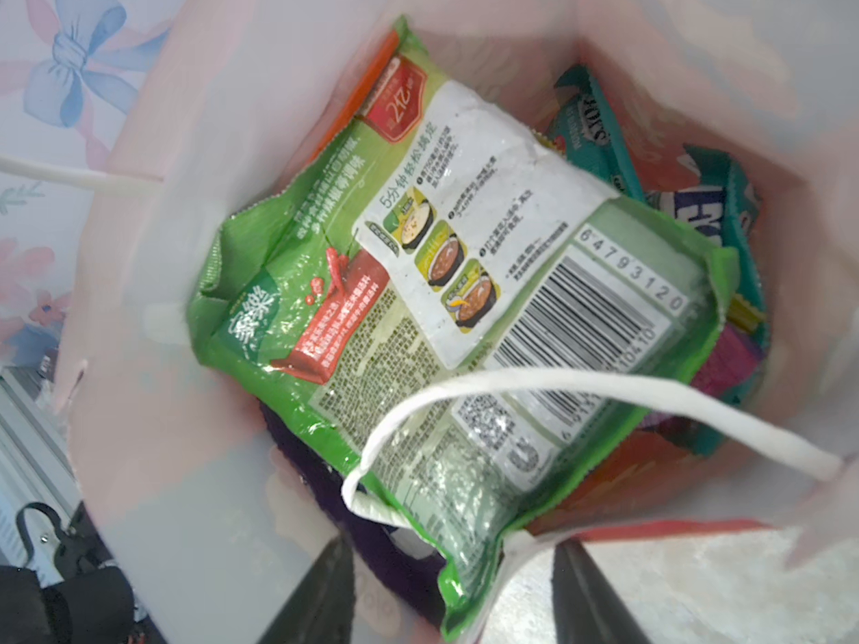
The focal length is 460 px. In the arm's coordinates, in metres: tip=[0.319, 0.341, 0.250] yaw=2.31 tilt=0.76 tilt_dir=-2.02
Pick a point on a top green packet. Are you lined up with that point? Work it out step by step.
Top green packet: at (441, 254)
Where the gripper would land if lowered vertically: (487, 528)
Error right in the picture ≈ -0.012 m
Error up in the picture ≈ 0.072 m
Picture right, in the arm's axes = (cos(yaw), sin(yaw)) = (cos(2.31), sin(2.31)) = (-0.674, 0.739)
Picture up, in the arm's axes = (-sin(yaw), cos(yaw)) = (-0.739, -0.674)
Move = error right × picture right + error up × picture up = -0.012 × (-0.674, 0.739) + 0.072 × (-0.739, -0.674) = (-0.045, -0.057) m
New position = tip + move = (0.319, 0.341) + (-0.045, -0.057) = (0.274, 0.284) m
Length of the move = √((-0.045)² + (-0.057)²) = 0.073 m
Lined up (within 0.02 m)? 0.073 ≥ 0.02, so no
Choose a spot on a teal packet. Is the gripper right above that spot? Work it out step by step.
Teal packet: at (714, 205)
Where the gripper would land if lowered vertically: (487, 528)
Error right in the picture ≈ 0.075 m
Error up in the picture ≈ 0.097 m
Picture right, in the arm's axes = (cos(yaw), sin(yaw)) = (cos(2.31), sin(2.31)) = (-0.674, 0.739)
Picture up, in the arm's axes = (-sin(yaw), cos(yaw)) = (-0.739, -0.674)
Move = error right × picture right + error up × picture up = 0.075 × (-0.674, 0.739) + 0.097 × (-0.739, -0.674) = (-0.122, -0.010) m
New position = tip + move = (0.319, 0.341) + (-0.122, -0.010) = (0.197, 0.331) m
Length of the move = √((-0.122)² + (-0.010)²) = 0.122 m
Lined up (within 0.02 m)? 0.122 ≥ 0.02, so no
